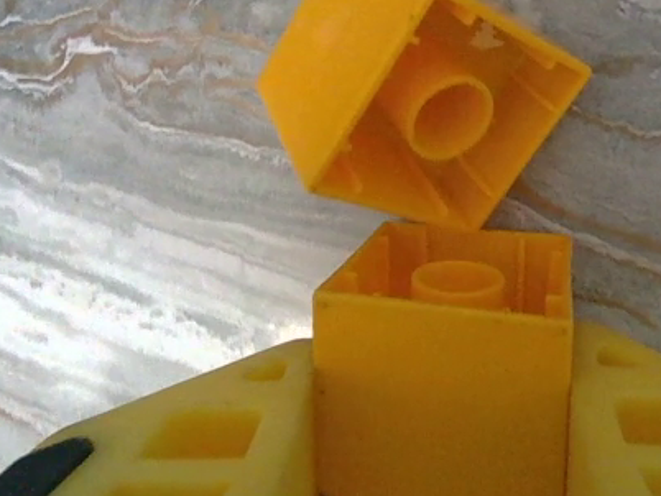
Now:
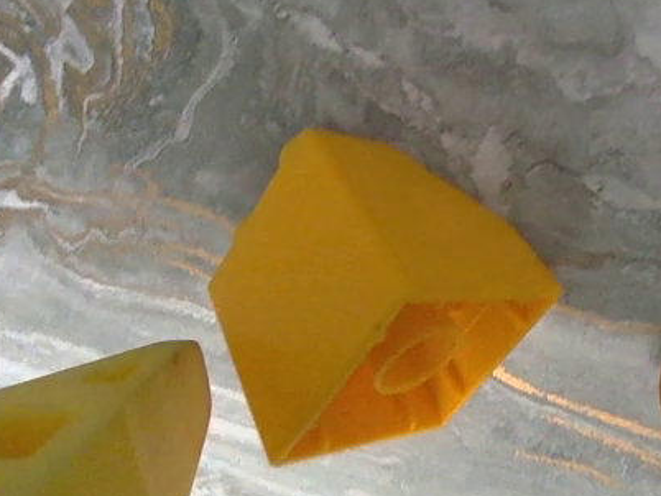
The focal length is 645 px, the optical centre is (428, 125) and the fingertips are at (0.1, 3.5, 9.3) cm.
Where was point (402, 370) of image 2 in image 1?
[432, 124]
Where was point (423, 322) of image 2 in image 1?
[453, 56]
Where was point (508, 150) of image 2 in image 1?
out of view
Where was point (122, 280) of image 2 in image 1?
[177, 120]
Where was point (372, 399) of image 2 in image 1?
[402, 156]
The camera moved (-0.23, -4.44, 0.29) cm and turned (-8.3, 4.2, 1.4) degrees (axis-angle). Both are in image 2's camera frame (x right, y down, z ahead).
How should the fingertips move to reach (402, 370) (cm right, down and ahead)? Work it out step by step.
Match in image 1: (432, 124)
Lens distortion: small
With the camera's turn undone = (432, 124) rotated by (8.3, -4.2, -1.4) degrees = (383, 30)
Shift in y = 30 - 370 = -340 px
Pixels from centre = 30 - 125 = -95 px
Depth = (focal length * move down - pixels from centre * move ahead) / shift = (645 * (-4.44) - (-95) * 0.29) / (-340) = (-2863.8 - (-27.55)) / (-340) = -2836.25 / (-340) = 8.3 cm
Right of the camera = (x - centre x) * depth / focal length = (402 - 428) * 8.3 / 645 = -0.3 cm
Down from the camera = (y - centre y) * depth / focal length = (370 - 125) * 8.3 / 645 = 3.2 cm
Offset = (right, down, depth) - fingertips = (-0.3, 3.2, 8.3) - (0.1, 3.5, 9.3) = (-0.4, -0.3, -1.0) cm
Between the fingers? yes
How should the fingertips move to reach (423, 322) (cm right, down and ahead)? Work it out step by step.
Match in image 1: (453, 56)
Lens distortion: small
With the camera's turn undone = (453, 56) rotated by (8.3, -4.2, -1.4) degrees = (403, -41)
Shift in y = -41 - 322 = -363 px
Pixels from centre = -41 - 125 = -166 px
Depth = (focal length * move down - pixels from centre * move ahead) / shift = (645 * (-4.44) - (-166) * 0.29) / (-363) = (-2863.8 - (-48.14)) / (-363) = -2815.66 / (-363) = 7.8 cm
Right of the camera = (x - centre x) * depth / focal length = (423 - 428) * 7.8 / 645 = -0.1 cm
Down from the camera = (y - centre y) * depth / focal length = (322 - 125) * 7.8 / 645 = 2.4 cm
Offset = (right, down, depth) - fingertips = (-0.1, 2.4, 7.8) - (0.1, 3.5, 9.3) = (-0.2, -1.1, -1.5) cm
Between the fingers? maybe
